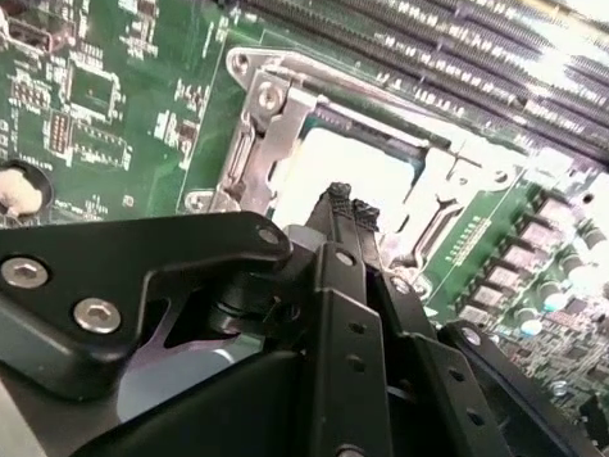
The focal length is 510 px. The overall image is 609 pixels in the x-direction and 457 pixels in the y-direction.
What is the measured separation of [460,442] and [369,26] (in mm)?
120

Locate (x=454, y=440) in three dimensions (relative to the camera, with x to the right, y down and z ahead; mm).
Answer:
(23, 32, 75)

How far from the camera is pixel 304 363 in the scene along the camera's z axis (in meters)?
0.084

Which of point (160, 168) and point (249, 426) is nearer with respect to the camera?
point (249, 426)

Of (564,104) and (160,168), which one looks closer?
(564,104)

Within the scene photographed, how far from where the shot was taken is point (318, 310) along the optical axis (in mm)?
93

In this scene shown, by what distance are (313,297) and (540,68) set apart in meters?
0.107

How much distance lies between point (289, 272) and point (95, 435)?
0.183 ft

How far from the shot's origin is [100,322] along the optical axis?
70mm

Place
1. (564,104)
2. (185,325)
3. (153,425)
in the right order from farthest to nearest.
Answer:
(564,104) → (185,325) → (153,425)

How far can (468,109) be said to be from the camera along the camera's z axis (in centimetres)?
16.3

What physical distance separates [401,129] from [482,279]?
6.8 cm

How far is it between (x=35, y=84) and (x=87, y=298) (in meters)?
0.135

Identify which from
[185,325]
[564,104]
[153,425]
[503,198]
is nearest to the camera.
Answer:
[153,425]

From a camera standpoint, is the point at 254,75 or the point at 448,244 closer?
the point at 254,75

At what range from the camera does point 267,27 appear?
6.22 inches

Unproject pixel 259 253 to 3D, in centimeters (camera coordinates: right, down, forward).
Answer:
(-0.9, 0.5, 10.5)

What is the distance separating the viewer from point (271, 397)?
0.076 metres

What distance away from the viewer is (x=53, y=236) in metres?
0.081

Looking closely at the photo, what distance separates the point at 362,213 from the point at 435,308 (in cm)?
7.4

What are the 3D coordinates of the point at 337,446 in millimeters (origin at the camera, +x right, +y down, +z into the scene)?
(4, 27, 63)

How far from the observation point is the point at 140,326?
0.073 metres

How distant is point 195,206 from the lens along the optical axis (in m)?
0.195
